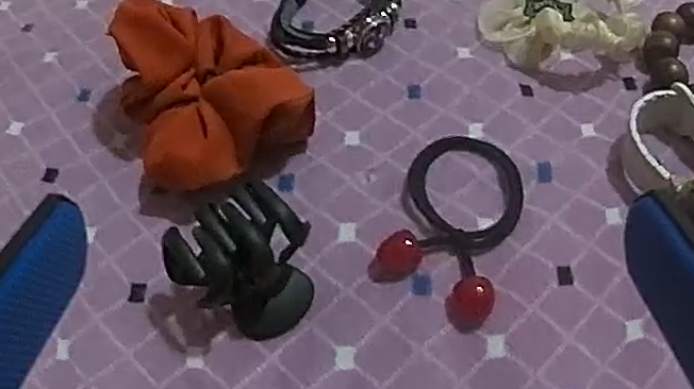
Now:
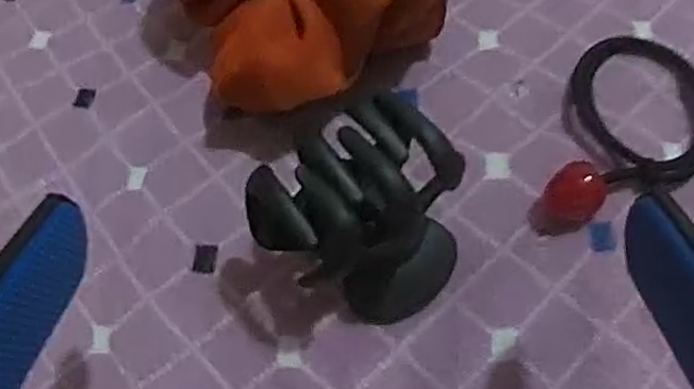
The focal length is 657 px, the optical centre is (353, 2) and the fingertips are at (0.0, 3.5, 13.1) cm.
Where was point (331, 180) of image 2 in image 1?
[217, 237]
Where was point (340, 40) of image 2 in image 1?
[233, 141]
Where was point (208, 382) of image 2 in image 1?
[138, 378]
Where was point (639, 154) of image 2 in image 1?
[453, 226]
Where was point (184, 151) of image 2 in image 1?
[124, 215]
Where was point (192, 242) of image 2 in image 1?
[129, 281]
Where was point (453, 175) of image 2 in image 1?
[301, 243]
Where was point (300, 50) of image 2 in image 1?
[205, 147]
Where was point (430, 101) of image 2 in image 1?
[303, 183]
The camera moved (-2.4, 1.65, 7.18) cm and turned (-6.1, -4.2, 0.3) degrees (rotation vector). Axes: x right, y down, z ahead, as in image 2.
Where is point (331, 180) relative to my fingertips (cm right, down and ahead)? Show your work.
Same point in image 1: (217, 237)
Lens distortion: too large to triangulate
Depth ≈ 13.2 cm
Right of the camera = (x - centre x) × depth / focal length = (331 - 353) × 13.2 / 657 = -0.4 cm
Down from the camera = (y - centre y) × depth / focal length = (180 - 2) × 13.2 / 657 = 3.6 cm
Offset = (right, down, depth) - fingertips = (-0.4, 3.6, 13.2) - (0.0, 3.5, 13.1) = (-0.4, 0.1, 0.1) cm
Would closing now pinch that exact spot? yes
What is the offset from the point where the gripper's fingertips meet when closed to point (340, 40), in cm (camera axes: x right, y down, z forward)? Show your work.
Same point in image 1: (233, 141)
Lens distortion: too large to triangulate
Depth ≈ 18.3 cm
Right of the camera = (x - centre x) × depth / focal length = (340 - 353) × 18.3 / 657 = -0.4 cm
Down from the camera = (y - centre y) × depth / focal length = (40 - 2) × 18.3 / 657 = 1.1 cm
Offset = (right, down, depth) - fingertips = (-0.4, 1.1, 18.3) - (0.0, 3.5, 13.1) = (-0.4, -2.4, 5.2) cm
Would closing now pinch that exact spot? no
